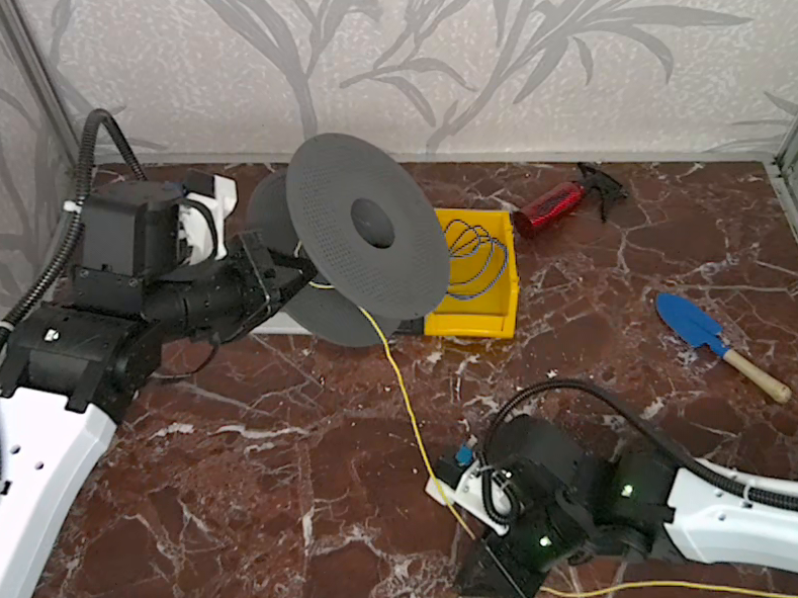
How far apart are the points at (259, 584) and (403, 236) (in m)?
0.425
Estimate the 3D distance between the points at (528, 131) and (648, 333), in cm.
39.5
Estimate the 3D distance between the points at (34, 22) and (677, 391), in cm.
102.4
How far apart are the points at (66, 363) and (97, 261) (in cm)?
7.8
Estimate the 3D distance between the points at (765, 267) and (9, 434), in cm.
102.1
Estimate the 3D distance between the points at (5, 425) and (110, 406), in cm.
6.1
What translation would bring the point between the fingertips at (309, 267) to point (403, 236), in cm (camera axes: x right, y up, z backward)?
8.8, 2.9, -2.2
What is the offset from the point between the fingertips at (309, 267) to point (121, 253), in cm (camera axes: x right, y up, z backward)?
-10.6, 2.1, 19.2
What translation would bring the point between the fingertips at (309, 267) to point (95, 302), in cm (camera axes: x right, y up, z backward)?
-13.0, -1.4, 17.9
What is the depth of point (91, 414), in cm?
46.4
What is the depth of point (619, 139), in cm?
126.2
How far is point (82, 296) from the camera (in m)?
0.529
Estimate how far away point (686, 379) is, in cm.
98.3
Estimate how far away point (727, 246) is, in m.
1.131
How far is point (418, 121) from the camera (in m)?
1.230
